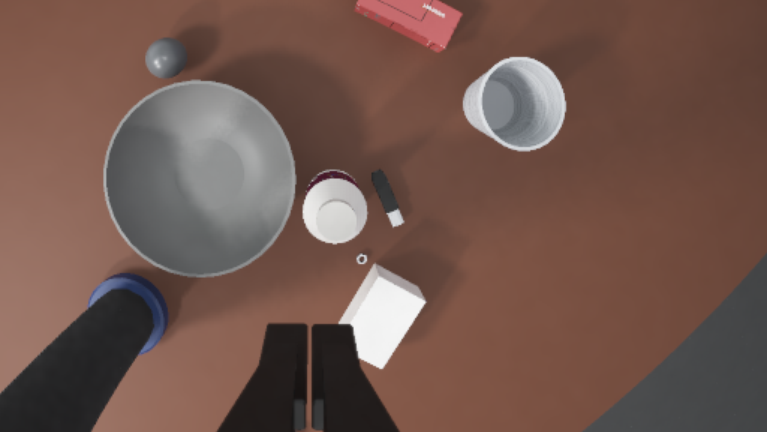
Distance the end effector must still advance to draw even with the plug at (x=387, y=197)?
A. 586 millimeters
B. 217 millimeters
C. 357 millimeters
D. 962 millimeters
C. 357 millimeters
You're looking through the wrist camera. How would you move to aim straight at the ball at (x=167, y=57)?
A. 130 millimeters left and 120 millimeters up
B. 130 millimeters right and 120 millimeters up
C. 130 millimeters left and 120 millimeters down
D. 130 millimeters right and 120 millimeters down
A. 130 millimeters left and 120 millimeters up
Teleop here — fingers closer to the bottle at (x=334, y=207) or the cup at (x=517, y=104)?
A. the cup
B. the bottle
B. the bottle
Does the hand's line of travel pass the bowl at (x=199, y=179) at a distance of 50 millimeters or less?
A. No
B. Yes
A. No
